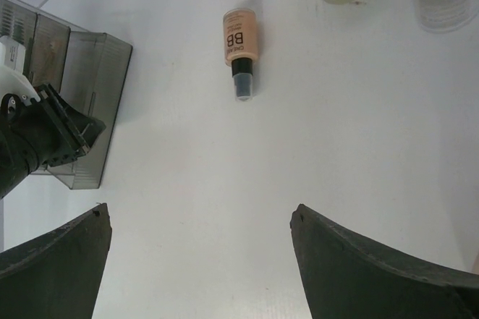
The axial distance from the jaws to the tan bottle located at (239, 19) is 250 millimeters.
In this image, the tan bottle located at (239, 19) sits on the gripper's right.
